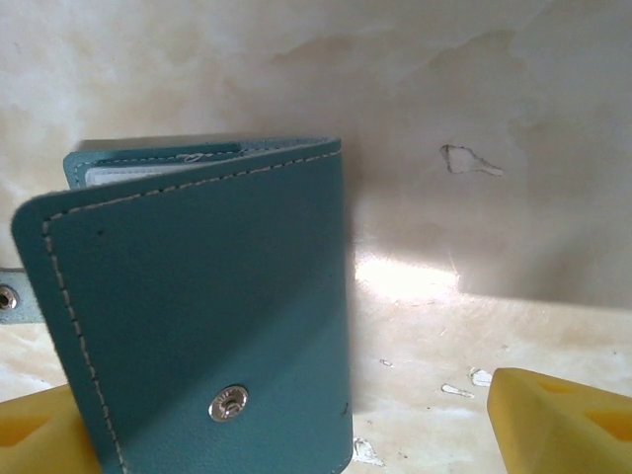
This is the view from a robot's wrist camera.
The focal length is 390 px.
I'd like to know the distance between the spot at (473, 459) and the spot at (578, 160). Report lengths in centimetres. Round it.
about 11 centimeters
Verify: the spot at (438, 332) has smaller depth from the camera than the spot at (578, 160).
no
Tell me the distance from the camera to the spot at (463, 270). Report lengths in centimetres. Round it.
about 11 centimeters
